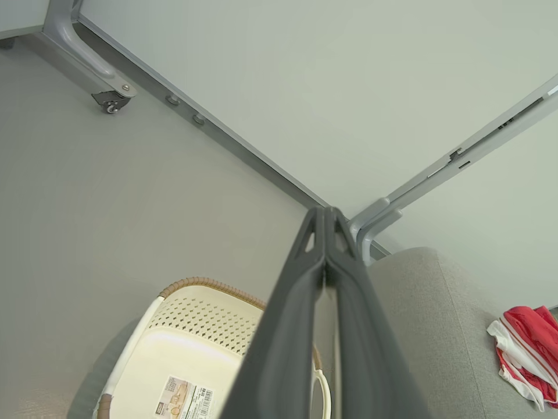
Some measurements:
Am I right that the basket at (x=188, y=349) is closer to the camera than the point at (x=49, y=38), or not? Return a boolean.
True
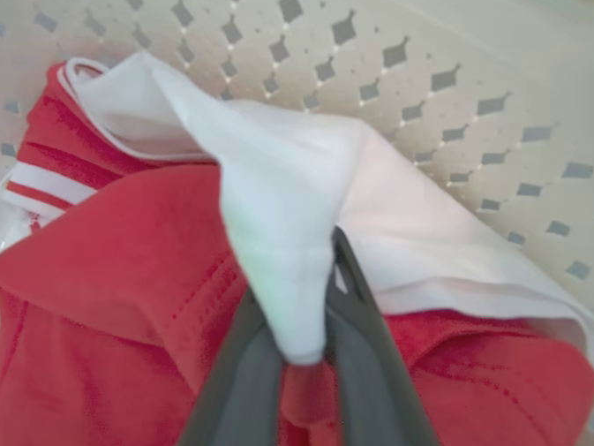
Am I right that the point at (x=462, y=150) is closer to the camera than the point at (x=556, y=18), or not? Return a boolean.
False
